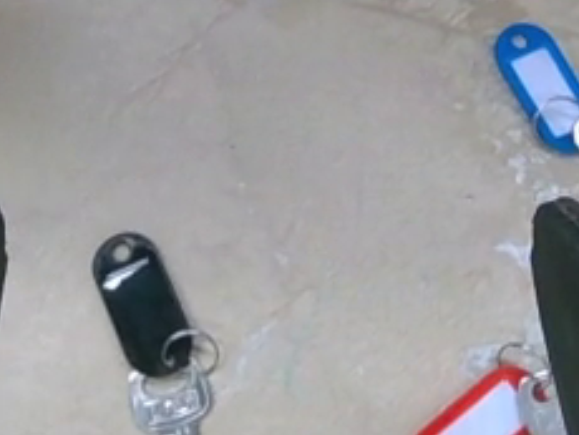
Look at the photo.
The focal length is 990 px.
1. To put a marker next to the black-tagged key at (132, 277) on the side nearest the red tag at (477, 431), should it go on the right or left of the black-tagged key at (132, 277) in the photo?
right
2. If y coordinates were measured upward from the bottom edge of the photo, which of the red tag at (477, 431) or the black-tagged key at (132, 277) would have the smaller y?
the red tag
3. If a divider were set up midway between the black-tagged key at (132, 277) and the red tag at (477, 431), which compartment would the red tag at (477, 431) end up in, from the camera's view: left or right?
right
